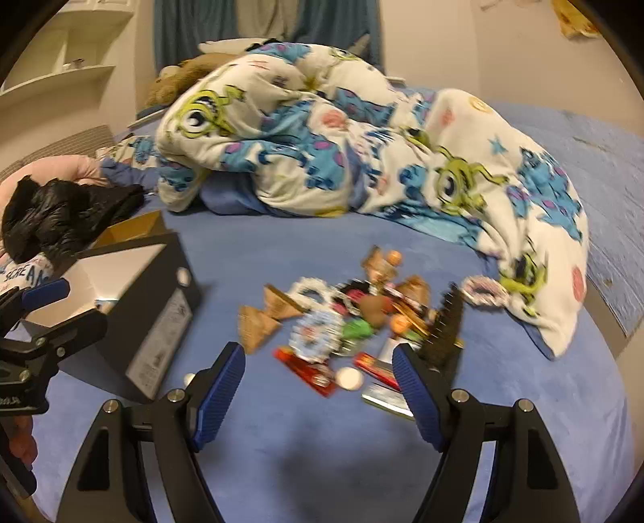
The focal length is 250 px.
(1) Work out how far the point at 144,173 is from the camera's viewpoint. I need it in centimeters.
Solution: Its depth is about 100.3 centimeters.
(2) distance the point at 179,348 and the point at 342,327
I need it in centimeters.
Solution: It comes to 22.0 centimeters.
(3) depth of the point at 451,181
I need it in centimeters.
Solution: Somewhere near 49.7 centimeters.
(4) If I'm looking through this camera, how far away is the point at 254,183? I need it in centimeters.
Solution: That's 59.3 centimeters.
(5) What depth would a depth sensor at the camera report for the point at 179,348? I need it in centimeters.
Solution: Close to 28.9 centimeters.
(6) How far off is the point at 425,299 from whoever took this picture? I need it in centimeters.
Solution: The point at 425,299 sits about 32.0 centimeters away.
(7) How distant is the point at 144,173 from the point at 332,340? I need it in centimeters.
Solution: Best guess: 136.0 centimeters.
